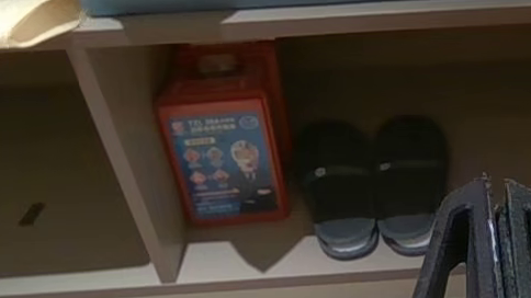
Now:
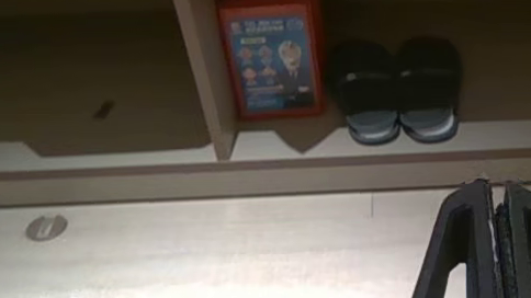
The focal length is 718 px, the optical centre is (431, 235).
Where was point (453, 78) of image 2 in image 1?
[440, 171]
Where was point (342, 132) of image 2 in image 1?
[311, 242]
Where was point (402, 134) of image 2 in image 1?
[381, 245]
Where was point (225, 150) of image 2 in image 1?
[170, 270]
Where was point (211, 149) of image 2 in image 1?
[152, 270]
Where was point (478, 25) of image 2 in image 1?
[468, 95]
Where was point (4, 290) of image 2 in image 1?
out of view
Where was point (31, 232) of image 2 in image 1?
out of view
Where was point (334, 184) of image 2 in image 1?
out of view
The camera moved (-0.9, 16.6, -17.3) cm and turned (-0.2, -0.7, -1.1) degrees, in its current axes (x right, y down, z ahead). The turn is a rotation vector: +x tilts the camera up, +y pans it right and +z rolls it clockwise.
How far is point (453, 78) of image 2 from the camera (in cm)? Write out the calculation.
Same point in image 1: (440, 171)
Lens distortion: small
With the camera's turn undone = (440, 171) rotated by (0.2, 0.7, 1.1) degrees = (450, 169)
Parallax in y = 169 - 78 = 91 px
Pixels from centre = 169 - 235 = -66 px
Depth = (focal length * move down - pixels from centre * move ahead) / parallax = (718 * 16.6 - (-66) * (-17.3)) / 91 = (11918.8 - 1141.8) / 91 = 10777 / 91 = 118.4 cm
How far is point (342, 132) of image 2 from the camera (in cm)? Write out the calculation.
Same point in image 1: (311, 242)
Lens distortion: small
With the camera's turn undone = (311, 242) rotated by (0.2, 0.7, 1.1) degrees = (320, 237)
Parallax in y = 237 - 132 = 105 px
Pixels from centre = 237 - 235 = 2 px
Depth = (focal length * move down - pixels from centre * move ahead) / parallax = (718 * 16.6 - 2 * (-17.3)) / 105 = (11918.8 - (-34.6)) / 105 = 11953.4 / 105 = 113.8 cm
